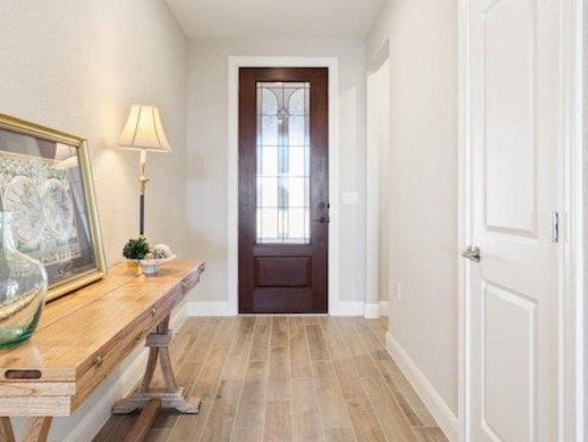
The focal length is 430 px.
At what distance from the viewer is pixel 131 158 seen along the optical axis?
8.55 feet

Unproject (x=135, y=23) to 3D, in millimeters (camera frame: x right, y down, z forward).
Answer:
(-1003, -1250, 2612)

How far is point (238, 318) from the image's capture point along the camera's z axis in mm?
4104

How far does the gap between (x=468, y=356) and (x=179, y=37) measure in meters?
3.40

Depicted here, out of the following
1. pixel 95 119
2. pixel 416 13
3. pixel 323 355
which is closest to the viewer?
pixel 95 119

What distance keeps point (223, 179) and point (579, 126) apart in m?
3.31

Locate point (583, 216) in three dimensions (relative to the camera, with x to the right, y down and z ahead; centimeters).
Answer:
(78, -1, 117)

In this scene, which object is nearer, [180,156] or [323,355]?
[323,355]

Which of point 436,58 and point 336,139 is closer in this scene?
point 436,58

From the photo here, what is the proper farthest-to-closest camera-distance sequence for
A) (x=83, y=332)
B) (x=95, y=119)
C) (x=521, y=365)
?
(x=95, y=119), (x=521, y=365), (x=83, y=332)

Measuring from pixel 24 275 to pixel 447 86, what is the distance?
1.94 metres

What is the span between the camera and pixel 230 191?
411 centimetres

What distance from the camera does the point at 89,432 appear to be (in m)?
2.01

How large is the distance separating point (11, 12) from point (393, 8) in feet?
8.32

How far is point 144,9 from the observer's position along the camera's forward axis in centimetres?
279

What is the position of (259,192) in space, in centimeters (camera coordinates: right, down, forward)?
(-34, -28, 417)

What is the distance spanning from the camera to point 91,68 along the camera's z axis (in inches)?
79.4

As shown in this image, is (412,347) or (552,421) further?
(412,347)

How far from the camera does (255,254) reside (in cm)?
419

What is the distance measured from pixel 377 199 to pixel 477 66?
239 cm

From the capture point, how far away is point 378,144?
13.4ft

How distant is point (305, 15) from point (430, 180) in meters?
2.03

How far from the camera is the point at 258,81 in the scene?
4098mm
